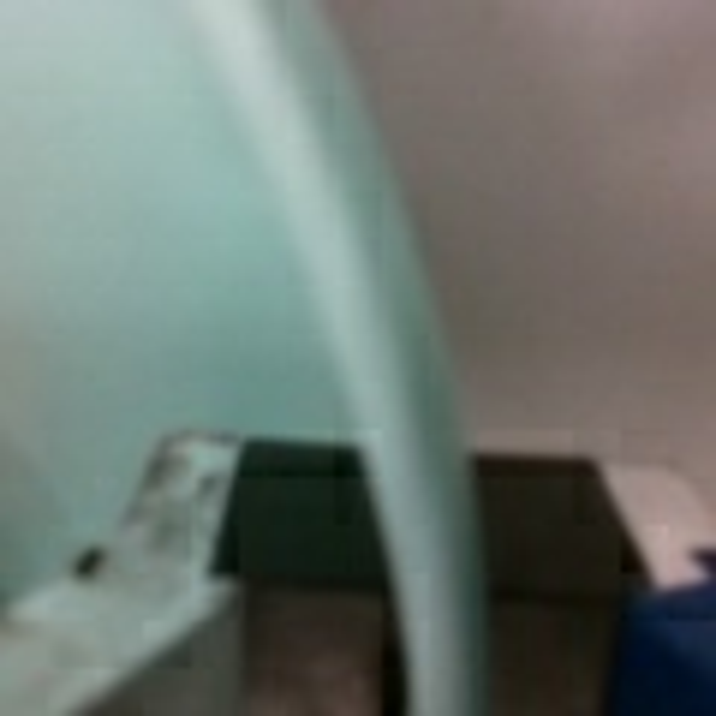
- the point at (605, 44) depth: 111 millimeters
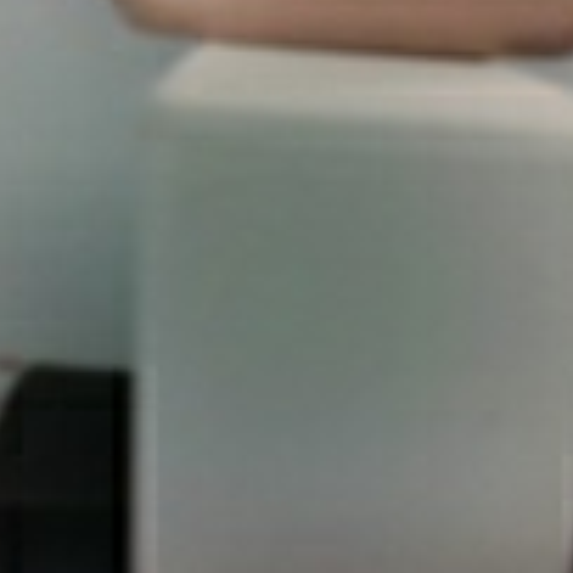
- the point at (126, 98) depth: 145 millimeters
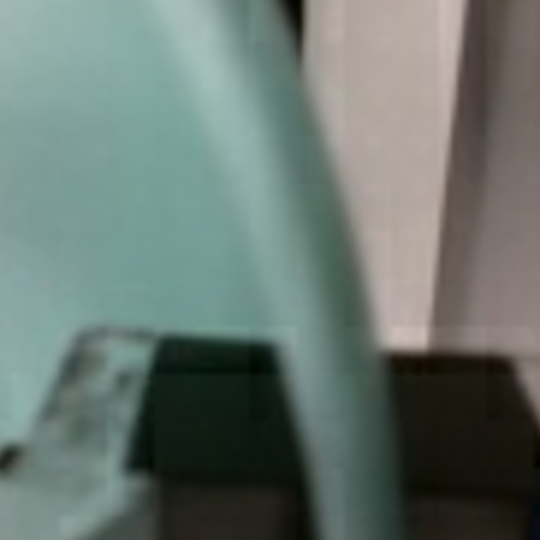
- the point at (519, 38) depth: 141 millimeters
